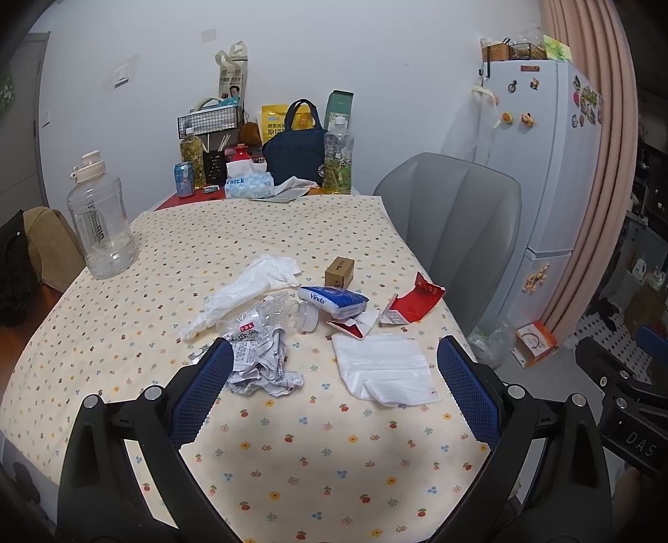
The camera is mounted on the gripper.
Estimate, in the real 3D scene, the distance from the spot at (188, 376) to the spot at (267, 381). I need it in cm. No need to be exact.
14 centimeters
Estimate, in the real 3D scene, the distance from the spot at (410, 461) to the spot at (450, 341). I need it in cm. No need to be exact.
14 centimeters
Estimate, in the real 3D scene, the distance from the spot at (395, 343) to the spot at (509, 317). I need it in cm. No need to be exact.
113 centimeters
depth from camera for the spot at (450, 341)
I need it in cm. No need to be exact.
10 centimeters
